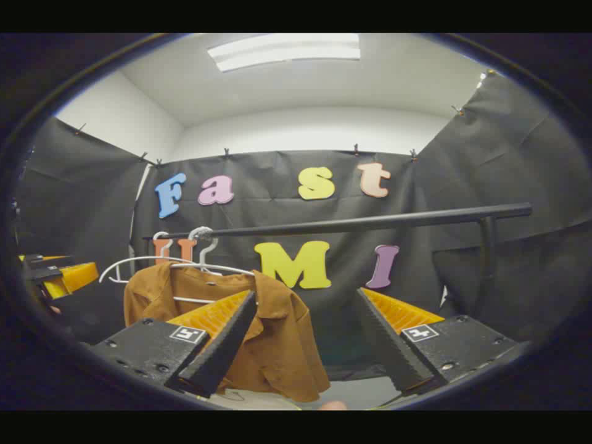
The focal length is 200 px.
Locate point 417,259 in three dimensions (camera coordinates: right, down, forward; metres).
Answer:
(0.632, 0.206, 0.899)

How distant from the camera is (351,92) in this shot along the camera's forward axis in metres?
1.69

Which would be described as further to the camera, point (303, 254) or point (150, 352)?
point (303, 254)

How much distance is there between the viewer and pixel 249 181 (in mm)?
1273

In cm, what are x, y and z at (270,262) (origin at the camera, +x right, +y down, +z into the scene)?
(-13.4, 23.7, 104.2)

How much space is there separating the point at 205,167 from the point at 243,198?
55.6cm

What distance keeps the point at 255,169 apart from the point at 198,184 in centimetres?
49.0

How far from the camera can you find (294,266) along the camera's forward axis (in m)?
1.00

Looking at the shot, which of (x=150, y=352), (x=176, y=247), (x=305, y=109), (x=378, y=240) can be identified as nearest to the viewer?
(x=150, y=352)

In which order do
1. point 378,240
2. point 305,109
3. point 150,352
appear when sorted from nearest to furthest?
point 150,352, point 378,240, point 305,109

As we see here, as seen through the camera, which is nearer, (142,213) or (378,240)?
(378,240)

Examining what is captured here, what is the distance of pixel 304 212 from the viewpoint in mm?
1123

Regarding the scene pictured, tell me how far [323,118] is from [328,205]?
1329 mm

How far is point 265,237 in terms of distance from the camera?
1.10 metres

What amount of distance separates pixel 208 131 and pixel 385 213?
89.69 inches

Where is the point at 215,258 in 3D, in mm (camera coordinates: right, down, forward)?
(-484, 236, 1134)

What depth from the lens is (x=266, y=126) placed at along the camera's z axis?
6.415ft

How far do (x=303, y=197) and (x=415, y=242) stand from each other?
68.1 cm

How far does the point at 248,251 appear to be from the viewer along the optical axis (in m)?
1.10

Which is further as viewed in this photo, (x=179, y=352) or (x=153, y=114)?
(x=153, y=114)

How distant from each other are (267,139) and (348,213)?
1.29m

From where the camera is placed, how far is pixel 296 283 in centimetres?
98.1

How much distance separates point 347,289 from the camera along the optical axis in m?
0.92
